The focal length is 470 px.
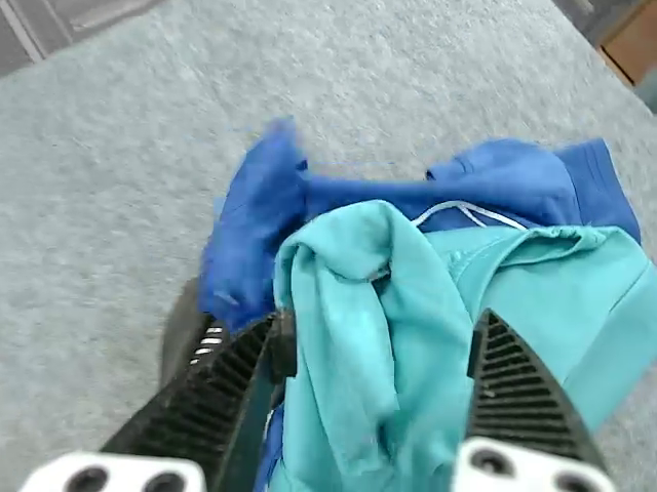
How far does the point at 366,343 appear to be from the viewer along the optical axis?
214 millimetres

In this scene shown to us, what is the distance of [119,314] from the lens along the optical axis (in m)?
0.29

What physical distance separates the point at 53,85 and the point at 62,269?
0.13 metres

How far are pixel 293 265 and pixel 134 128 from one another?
0.545ft

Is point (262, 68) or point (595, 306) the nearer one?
point (595, 306)

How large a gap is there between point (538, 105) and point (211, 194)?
0.838ft

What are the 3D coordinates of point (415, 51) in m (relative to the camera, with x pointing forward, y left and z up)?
(0.357, -0.074, 0.146)

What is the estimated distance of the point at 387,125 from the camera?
33.9 cm

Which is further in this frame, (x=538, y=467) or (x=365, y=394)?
(x=365, y=394)

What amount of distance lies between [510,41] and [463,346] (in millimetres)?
276

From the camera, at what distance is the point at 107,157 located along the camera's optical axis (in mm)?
309

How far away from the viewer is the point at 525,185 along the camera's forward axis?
0.28 meters

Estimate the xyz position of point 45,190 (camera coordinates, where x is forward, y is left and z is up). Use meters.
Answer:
(0.300, 0.174, 0.034)

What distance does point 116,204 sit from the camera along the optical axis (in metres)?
0.30

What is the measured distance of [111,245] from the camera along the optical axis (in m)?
0.30

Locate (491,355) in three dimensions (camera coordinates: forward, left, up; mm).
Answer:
(107, -40, -26)

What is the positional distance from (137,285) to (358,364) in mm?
158

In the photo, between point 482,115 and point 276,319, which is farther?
point 482,115

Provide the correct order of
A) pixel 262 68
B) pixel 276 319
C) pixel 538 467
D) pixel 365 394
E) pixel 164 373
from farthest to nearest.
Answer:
1. pixel 262 68
2. pixel 164 373
3. pixel 365 394
4. pixel 276 319
5. pixel 538 467

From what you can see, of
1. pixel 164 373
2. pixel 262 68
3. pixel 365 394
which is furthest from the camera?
pixel 262 68

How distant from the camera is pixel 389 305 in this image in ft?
0.76

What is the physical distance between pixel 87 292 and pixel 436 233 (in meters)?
0.21

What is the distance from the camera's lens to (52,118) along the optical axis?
1.020 feet
